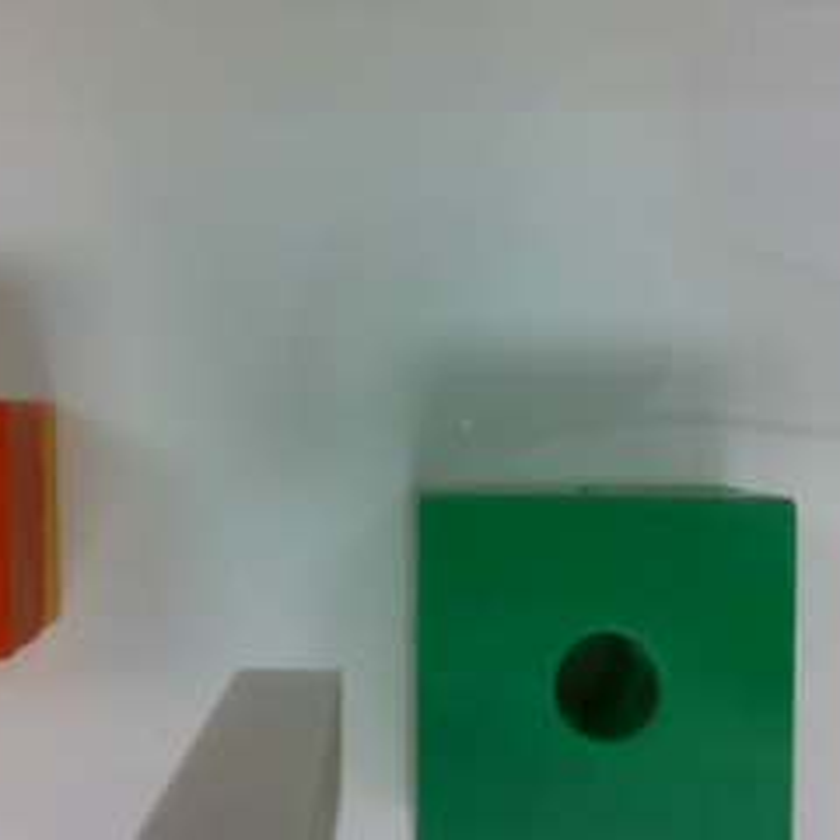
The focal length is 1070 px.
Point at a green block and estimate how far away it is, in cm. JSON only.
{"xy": [544, 603], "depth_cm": 15.5}
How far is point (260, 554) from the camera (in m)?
0.18
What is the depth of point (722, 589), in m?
0.15
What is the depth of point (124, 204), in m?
0.18
